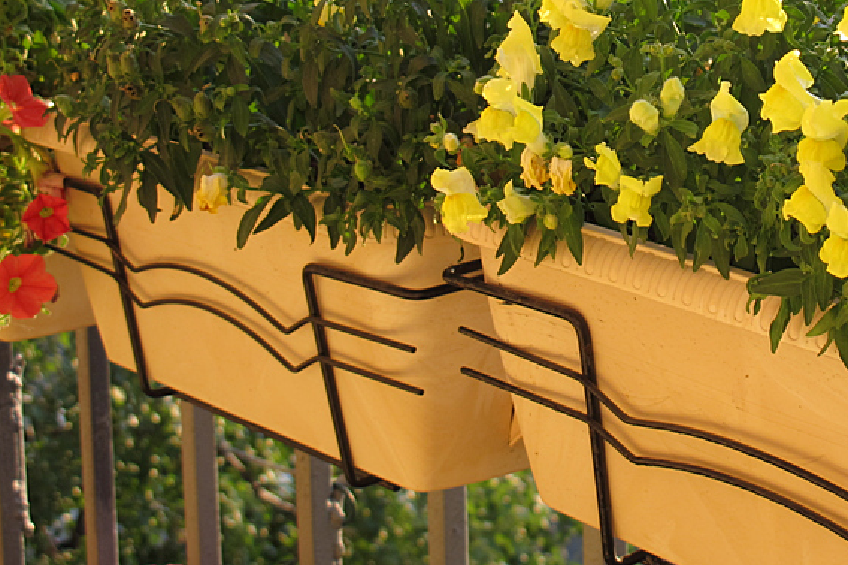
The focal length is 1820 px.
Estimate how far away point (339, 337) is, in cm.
121.5
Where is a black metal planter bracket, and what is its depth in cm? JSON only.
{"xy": [267, 317], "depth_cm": 125.1}
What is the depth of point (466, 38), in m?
1.125
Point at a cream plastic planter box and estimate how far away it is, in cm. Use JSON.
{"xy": [248, 334], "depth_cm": 127.7}
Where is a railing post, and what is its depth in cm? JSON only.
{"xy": [8, 471], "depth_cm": 169.1}
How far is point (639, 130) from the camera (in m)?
1.010
